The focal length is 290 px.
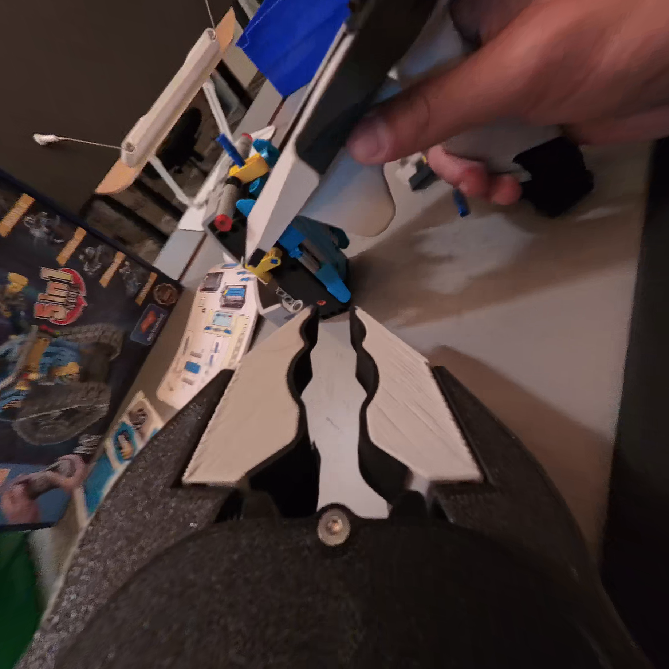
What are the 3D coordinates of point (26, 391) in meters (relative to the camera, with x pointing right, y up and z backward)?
(-0.320, -0.059, -0.309)

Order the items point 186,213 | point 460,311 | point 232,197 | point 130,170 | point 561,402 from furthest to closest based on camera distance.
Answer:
1. point 186,213
2. point 130,170
3. point 460,311
4. point 232,197
5. point 561,402

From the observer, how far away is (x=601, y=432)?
117 mm

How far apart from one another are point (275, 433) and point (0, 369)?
38.3 centimetres

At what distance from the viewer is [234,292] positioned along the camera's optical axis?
310mm

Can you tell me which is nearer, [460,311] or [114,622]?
[114,622]

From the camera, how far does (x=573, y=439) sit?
0.396 ft

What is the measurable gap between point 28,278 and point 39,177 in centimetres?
14.1

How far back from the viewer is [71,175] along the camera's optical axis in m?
0.364

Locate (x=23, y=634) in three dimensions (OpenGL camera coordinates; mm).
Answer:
(-262, -252, -248)

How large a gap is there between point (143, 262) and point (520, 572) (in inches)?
18.22

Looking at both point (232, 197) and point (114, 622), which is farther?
point (232, 197)

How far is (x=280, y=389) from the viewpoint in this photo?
0.283 feet

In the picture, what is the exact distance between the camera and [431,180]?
23.7 cm

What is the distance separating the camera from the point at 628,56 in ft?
0.287

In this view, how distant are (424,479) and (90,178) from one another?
501 millimetres

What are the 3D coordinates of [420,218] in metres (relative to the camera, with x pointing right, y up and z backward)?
(0.066, 0.090, -0.226)

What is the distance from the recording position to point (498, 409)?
5.56 inches

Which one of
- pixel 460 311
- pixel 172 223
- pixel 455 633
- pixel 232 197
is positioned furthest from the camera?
pixel 172 223

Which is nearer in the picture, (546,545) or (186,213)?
(546,545)

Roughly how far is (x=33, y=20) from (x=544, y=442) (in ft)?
2.039

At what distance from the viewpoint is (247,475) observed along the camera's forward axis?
6.3 cm

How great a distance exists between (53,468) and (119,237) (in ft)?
9.384
